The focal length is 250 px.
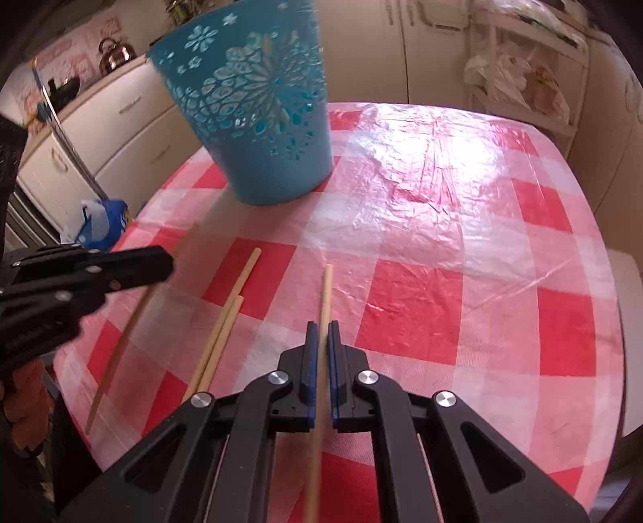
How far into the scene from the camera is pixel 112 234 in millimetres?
483

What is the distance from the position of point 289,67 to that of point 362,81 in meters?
0.95

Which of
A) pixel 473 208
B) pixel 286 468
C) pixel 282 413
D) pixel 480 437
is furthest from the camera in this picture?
pixel 473 208

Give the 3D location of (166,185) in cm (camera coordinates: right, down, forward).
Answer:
(-21.3, -11.4, 27.3)

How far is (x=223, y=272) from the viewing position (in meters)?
0.17

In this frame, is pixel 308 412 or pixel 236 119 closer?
pixel 308 412

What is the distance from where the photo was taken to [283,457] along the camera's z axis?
0.10m

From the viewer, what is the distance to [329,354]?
3.77 inches

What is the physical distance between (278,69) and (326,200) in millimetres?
108

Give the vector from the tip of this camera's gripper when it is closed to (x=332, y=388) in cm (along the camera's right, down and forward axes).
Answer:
(0.2, 0.5, -5.1)

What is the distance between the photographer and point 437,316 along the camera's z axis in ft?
0.41

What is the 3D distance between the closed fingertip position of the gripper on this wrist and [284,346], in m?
0.02

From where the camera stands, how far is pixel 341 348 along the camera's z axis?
0.10 meters

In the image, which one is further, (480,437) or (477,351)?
(477,351)

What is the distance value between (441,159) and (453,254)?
0.11 m

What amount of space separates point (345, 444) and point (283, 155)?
0.18 m

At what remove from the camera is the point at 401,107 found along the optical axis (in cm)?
26.9

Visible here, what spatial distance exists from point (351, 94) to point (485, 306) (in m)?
1.07

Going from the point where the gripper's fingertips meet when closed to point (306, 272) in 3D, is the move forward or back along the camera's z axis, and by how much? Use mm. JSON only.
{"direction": "forward", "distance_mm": 28}

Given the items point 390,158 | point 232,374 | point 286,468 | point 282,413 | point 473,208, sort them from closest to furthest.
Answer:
point 282,413
point 286,468
point 232,374
point 473,208
point 390,158

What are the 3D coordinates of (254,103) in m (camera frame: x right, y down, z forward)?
(-0.042, -0.100, 0.121)

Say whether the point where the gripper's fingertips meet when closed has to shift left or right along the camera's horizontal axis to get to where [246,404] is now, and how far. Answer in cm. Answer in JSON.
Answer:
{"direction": "left", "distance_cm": 2.5}

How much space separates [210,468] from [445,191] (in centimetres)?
21.5

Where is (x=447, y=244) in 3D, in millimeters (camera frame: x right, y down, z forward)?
(81, -16, 146)

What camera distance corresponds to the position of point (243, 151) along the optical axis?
0.15 meters

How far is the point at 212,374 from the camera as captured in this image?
0.13m

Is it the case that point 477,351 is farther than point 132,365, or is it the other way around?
point 132,365
